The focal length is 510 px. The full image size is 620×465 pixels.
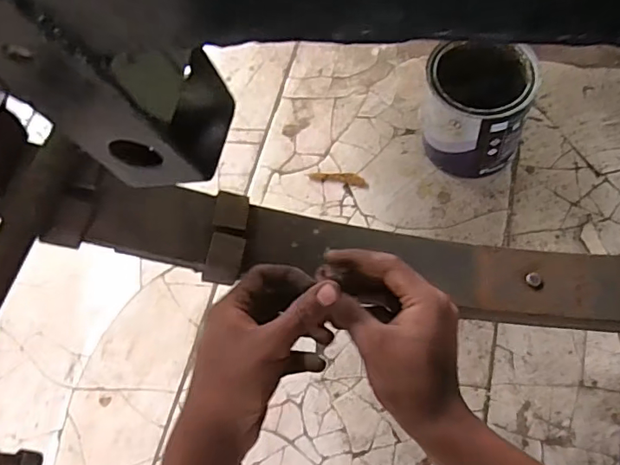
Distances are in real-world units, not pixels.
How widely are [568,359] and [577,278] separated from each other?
25.2 cm

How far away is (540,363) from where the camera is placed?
62.7cm

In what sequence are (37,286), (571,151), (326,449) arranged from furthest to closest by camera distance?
(37,286) > (571,151) > (326,449)

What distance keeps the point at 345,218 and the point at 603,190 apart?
38.6cm

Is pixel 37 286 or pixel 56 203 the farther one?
pixel 37 286

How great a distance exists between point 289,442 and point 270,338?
1.198 ft

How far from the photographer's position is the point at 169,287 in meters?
0.77

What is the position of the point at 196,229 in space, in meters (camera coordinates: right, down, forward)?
(-0.086, -0.002, 0.423)

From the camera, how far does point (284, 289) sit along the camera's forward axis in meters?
0.39

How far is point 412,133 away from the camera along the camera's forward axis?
0.79m

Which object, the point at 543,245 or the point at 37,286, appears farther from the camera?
the point at 37,286

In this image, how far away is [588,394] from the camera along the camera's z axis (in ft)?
1.97

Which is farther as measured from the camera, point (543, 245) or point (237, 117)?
point (237, 117)

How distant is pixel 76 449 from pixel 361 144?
1.868ft

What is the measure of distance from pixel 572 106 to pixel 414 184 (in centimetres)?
28.2

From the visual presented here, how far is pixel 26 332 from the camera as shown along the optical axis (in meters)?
0.77

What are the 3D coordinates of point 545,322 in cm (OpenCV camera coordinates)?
(21.2, 8.1, 42.8)

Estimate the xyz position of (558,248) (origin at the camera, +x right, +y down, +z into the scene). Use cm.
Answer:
(35.4, 2.1, 67.7)

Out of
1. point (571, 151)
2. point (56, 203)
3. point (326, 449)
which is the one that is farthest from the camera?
point (571, 151)

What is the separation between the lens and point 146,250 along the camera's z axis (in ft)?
1.36

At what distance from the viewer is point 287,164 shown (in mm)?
816

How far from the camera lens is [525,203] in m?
0.72

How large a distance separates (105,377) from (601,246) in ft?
2.31
